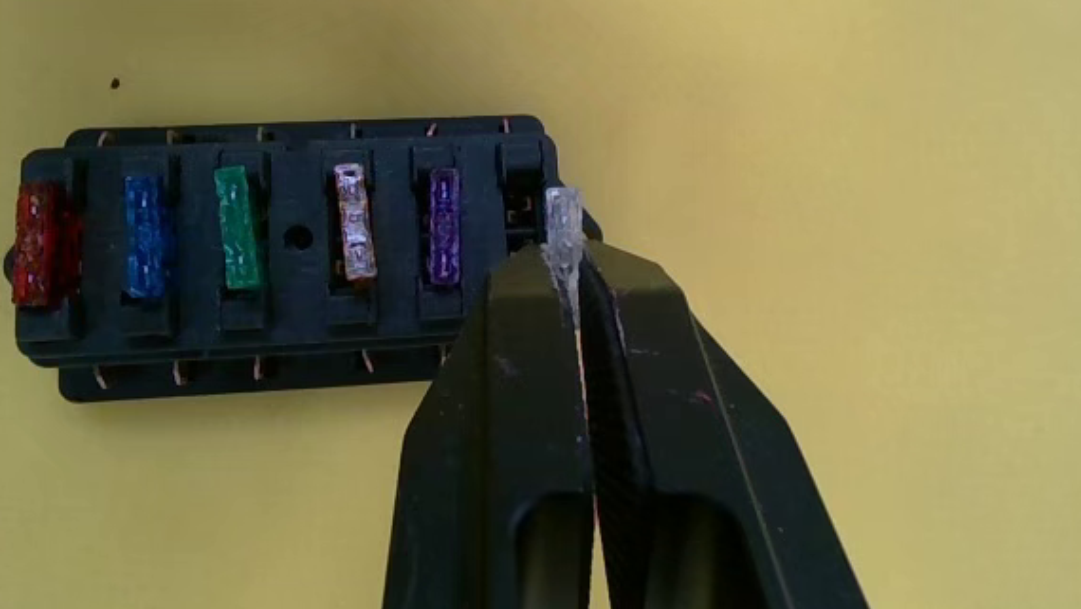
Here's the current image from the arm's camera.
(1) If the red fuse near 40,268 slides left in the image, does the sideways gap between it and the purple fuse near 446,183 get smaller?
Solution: no
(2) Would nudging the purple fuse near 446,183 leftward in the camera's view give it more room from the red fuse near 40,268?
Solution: no
